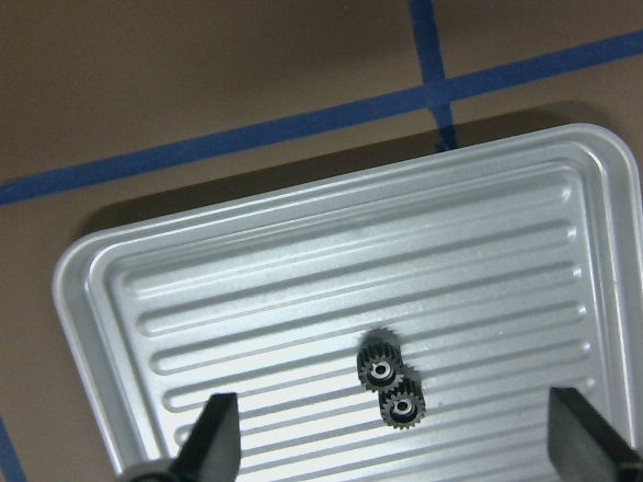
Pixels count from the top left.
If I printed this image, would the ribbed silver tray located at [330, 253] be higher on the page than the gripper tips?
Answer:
Yes.
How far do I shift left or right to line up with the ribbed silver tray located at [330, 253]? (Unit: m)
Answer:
Roughly 0.02 m to the left.
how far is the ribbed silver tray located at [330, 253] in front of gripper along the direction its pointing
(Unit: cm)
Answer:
Approximately 8 cm.
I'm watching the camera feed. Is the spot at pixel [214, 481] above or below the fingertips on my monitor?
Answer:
The spot at pixel [214, 481] appears below the fingertips in the picture.
